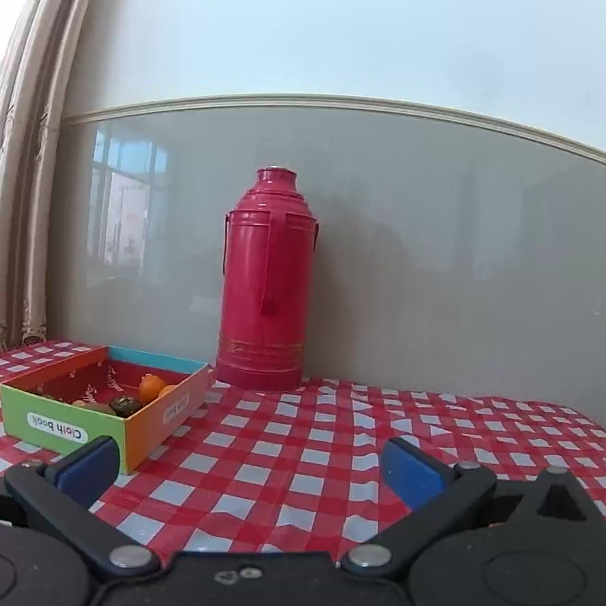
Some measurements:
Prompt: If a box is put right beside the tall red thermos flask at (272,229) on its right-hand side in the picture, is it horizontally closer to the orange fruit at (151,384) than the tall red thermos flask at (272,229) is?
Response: no

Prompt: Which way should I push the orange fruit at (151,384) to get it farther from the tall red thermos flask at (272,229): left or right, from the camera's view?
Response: left

